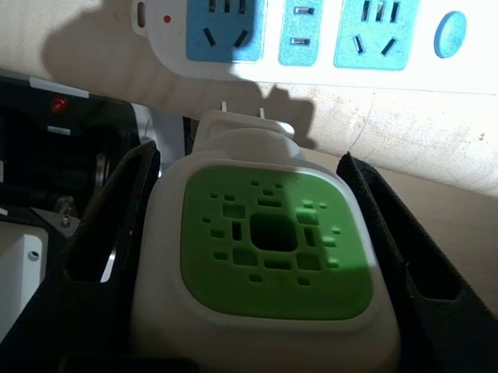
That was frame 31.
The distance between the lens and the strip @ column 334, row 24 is 19.4 cm.
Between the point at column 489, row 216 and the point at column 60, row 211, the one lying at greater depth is the point at column 489, row 216.
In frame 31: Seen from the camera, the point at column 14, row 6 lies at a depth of 20.5 cm.
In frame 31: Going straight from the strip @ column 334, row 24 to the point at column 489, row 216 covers 118.5 cm.
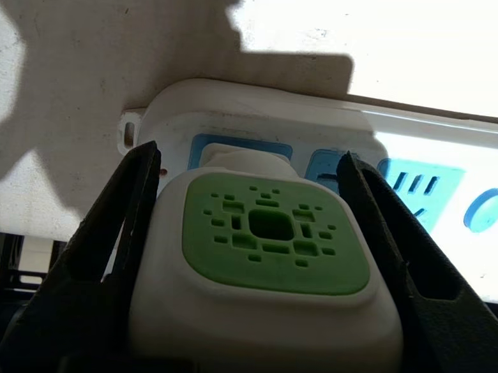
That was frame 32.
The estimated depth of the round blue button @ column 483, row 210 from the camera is 17.7 cm.
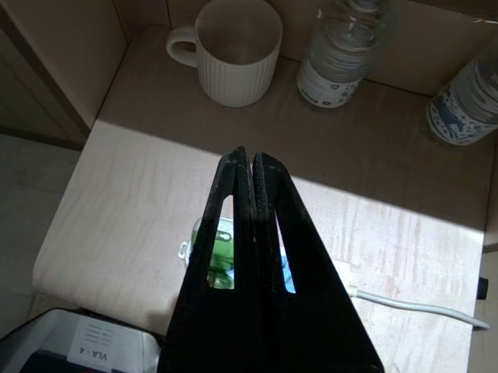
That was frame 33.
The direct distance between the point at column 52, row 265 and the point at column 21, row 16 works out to 26.4 cm.
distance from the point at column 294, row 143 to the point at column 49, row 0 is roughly 29.5 cm
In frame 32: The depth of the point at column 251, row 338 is 6.6 cm.
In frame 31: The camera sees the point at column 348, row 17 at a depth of 19.3 cm.
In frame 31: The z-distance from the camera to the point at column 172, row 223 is 8.1 cm.
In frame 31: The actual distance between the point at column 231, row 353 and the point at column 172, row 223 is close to 2.7 cm.
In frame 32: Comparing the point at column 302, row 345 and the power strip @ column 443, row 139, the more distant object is the power strip @ column 443, row 139.
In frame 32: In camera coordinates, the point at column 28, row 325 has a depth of 6.4 cm.
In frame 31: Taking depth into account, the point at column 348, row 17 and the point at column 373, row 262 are 14.6 cm apart.
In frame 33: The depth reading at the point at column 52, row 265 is 44.3 cm.
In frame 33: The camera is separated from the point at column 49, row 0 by 34.4 cm.
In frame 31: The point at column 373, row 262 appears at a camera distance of 8.3 cm.
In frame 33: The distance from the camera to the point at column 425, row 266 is 45.3 cm.
